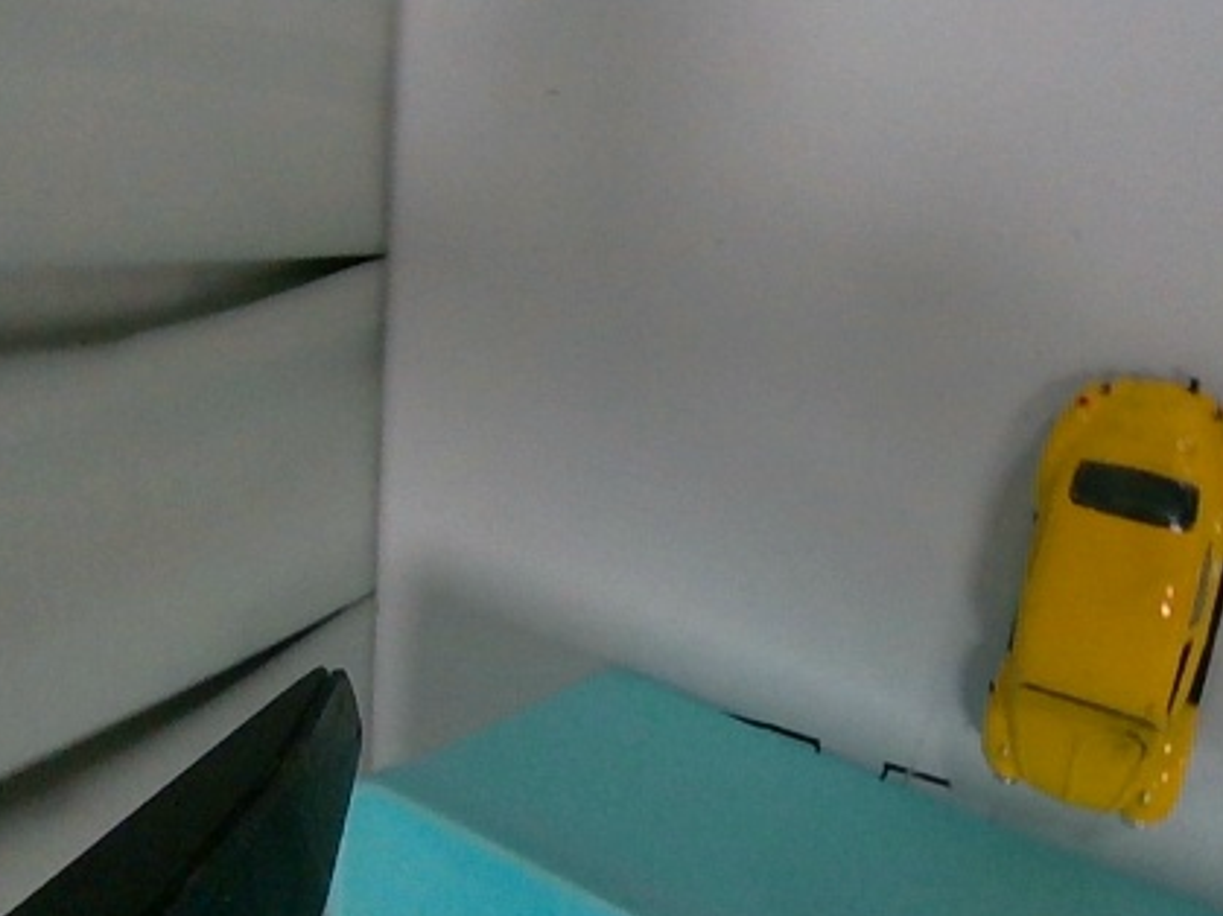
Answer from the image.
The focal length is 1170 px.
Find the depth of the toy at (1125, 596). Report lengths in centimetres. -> 24.1 cm.
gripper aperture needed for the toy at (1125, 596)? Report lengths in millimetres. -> 42 mm.
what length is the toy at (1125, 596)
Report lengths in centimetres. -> 10.0 cm.
